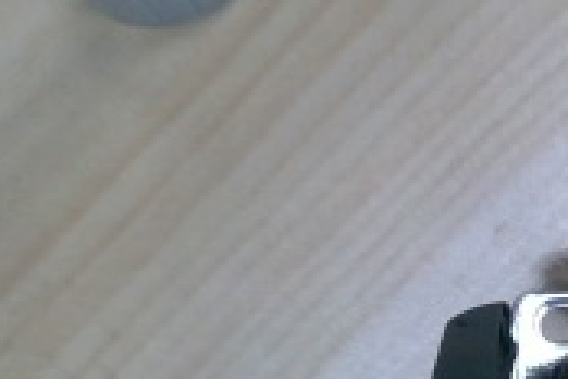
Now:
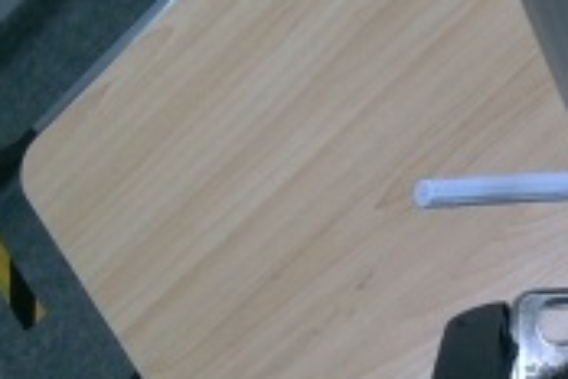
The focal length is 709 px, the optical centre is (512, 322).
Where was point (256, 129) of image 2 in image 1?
out of view
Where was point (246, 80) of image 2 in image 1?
out of view
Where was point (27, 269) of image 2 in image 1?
out of view
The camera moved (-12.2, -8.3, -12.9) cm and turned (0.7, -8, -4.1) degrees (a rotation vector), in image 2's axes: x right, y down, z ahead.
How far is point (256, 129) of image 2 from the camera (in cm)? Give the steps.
Match in image 1: out of view, so can't triangulate
Depth: about 37.7 cm
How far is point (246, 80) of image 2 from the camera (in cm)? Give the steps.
Match in image 1: out of view, so can't triangulate
Depth: about 38.1 cm
